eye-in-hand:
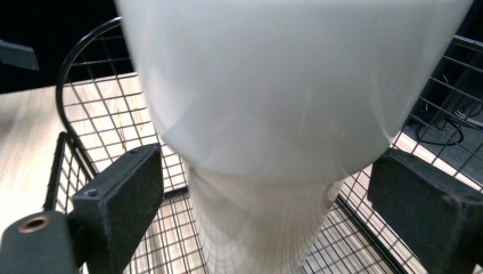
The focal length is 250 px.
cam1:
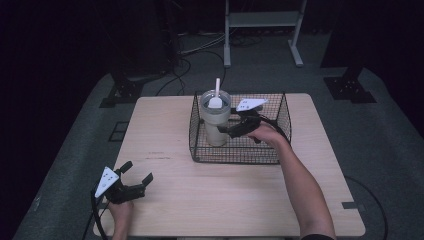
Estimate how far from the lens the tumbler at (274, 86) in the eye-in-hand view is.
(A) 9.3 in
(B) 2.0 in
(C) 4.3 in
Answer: (B)
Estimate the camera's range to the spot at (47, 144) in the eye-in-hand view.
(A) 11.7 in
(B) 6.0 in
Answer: (A)
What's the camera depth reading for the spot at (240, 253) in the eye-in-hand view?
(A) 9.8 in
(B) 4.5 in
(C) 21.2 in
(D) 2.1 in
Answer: (B)
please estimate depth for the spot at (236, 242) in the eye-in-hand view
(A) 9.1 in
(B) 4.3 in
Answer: (B)
